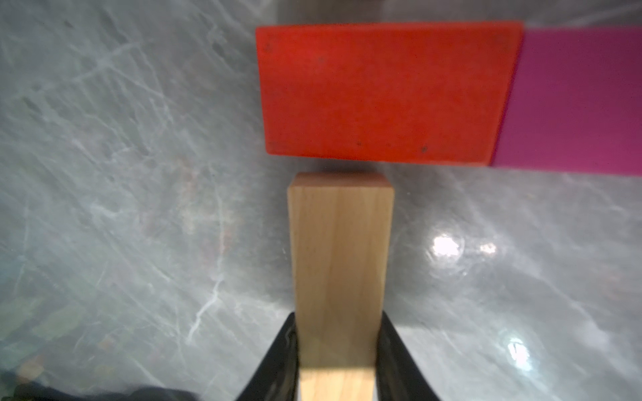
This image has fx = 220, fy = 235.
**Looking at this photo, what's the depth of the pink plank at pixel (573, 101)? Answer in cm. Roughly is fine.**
Approximately 5 cm.

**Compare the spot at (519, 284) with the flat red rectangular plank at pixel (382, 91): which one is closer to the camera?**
The flat red rectangular plank at pixel (382, 91) is nearer.

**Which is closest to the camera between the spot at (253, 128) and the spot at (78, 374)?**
The spot at (253, 128).

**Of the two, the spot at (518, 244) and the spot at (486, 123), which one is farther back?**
It's the spot at (518, 244).

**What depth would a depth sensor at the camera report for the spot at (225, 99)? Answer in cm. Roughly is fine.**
Close to 7 cm.

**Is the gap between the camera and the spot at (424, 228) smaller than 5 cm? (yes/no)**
no

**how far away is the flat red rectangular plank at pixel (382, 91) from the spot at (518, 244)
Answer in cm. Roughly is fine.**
About 7 cm, straight-line.

